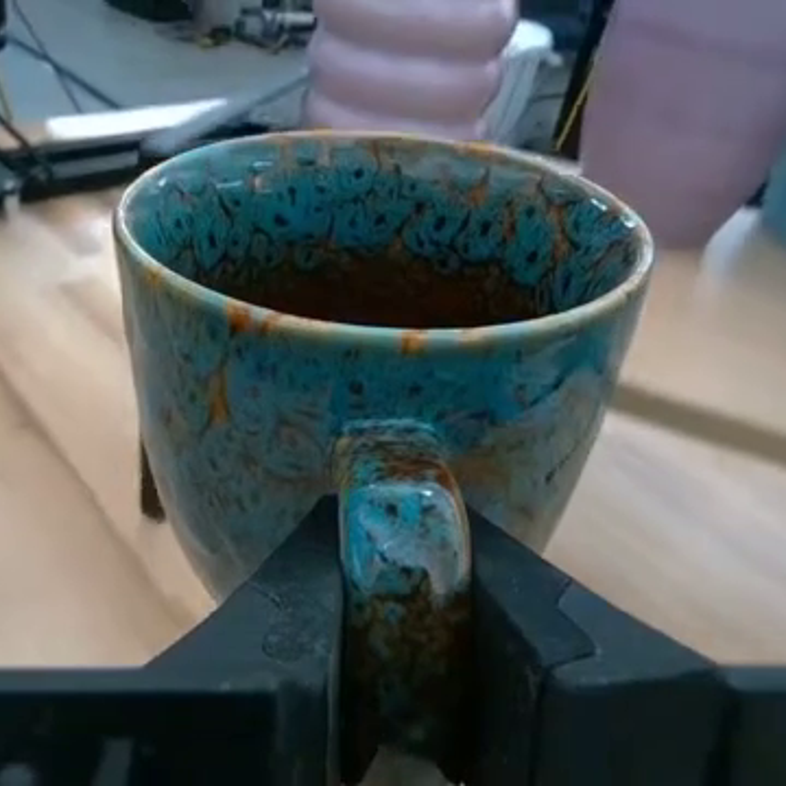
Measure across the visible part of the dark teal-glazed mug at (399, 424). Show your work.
Physical size ≈ 8.7 cm
Endpoints: (125, 307), (569, 497)
Size in pixels = √((569 - 125)² + (497 - 307)²) = 483 px
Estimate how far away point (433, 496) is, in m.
0.084
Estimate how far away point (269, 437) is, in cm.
11.3
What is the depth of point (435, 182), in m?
0.172
